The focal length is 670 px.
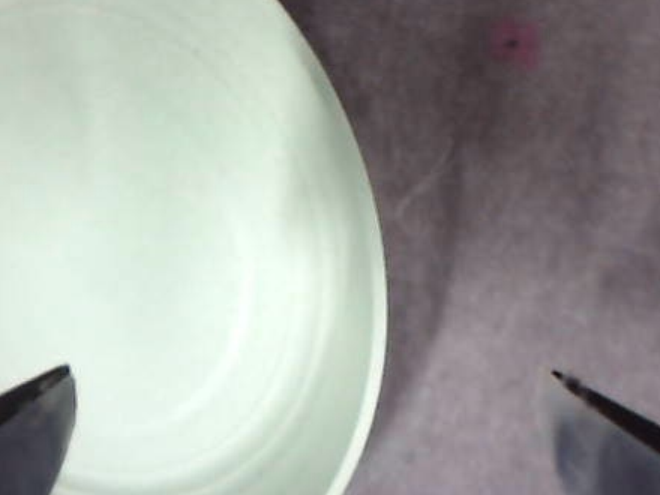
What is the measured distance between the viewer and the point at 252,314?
19.1 cm

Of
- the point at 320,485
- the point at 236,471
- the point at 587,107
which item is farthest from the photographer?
the point at 236,471

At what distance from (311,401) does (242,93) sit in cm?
8.6

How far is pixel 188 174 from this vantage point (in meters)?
0.188

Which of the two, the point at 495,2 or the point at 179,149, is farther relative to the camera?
the point at 179,149

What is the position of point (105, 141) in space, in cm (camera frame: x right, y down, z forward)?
(-6.4, -3.0, 19.3)

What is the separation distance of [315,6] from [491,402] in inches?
4.32

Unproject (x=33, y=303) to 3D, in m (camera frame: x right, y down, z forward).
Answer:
(-0.094, 0.018, 0.214)

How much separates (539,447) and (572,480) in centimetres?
5.2

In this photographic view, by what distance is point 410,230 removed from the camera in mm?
172

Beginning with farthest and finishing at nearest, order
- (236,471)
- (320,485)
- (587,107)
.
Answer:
(236,471)
(320,485)
(587,107)

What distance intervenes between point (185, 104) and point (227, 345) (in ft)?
0.227

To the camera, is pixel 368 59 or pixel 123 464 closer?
pixel 368 59

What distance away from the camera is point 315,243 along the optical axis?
0.180 metres

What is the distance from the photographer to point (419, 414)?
18.2 cm

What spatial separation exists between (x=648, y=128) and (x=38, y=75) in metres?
0.162

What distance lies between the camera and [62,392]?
117mm

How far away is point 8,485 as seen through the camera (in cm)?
10.3

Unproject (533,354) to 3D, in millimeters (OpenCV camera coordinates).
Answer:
(51, 27, 169)

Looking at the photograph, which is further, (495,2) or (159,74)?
(159,74)

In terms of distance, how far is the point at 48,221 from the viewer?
8.10 inches

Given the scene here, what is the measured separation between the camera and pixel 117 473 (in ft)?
0.719
